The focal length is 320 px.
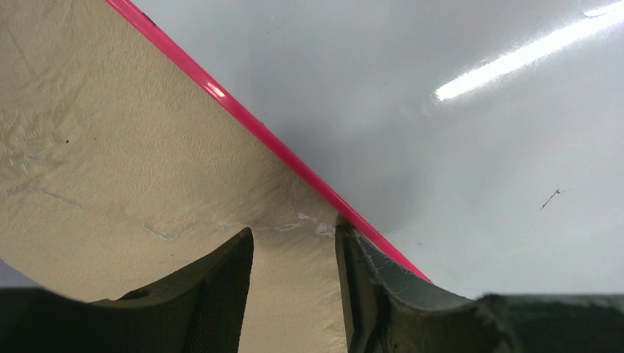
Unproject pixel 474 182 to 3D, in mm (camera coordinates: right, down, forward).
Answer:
(63, 1, 127)

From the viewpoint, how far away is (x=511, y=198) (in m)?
0.130

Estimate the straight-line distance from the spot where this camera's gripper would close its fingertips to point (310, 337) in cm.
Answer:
9.6

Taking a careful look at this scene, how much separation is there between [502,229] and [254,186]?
0.111 m

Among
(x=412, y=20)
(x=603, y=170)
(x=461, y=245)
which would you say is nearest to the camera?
(x=412, y=20)

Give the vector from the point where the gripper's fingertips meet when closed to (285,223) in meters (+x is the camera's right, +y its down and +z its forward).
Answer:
(-0.007, -0.003, 0.000)

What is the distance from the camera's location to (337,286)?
0.172 meters

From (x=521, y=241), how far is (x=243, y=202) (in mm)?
128

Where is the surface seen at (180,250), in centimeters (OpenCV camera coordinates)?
(-7.1, 3.7, 16.4)

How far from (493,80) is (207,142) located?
106mm

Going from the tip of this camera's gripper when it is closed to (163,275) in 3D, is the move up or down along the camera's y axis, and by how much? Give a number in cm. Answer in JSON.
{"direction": "down", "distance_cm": 3.0}

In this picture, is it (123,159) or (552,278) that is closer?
(123,159)

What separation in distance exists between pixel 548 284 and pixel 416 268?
68 mm

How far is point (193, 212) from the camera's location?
5.82 inches

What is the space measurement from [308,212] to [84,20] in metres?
0.107

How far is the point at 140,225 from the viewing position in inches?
6.13

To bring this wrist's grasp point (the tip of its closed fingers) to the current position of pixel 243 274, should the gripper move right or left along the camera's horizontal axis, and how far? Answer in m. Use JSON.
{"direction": "left", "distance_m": 0.021}

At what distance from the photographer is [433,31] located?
97 mm

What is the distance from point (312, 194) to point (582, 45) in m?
0.104

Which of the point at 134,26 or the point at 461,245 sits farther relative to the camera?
the point at 461,245

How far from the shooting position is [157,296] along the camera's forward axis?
2.73 inches

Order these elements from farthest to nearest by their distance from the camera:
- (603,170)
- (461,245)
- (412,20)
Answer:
1. (461,245)
2. (603,170)
3. (412,20)

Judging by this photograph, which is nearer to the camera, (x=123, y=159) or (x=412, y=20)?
(x=412, y=20)

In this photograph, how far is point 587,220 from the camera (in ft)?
0.436

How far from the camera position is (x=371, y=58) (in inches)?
4.05

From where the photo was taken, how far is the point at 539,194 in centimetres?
12.8

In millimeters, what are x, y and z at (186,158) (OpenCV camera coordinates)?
(-54, -9, 131)
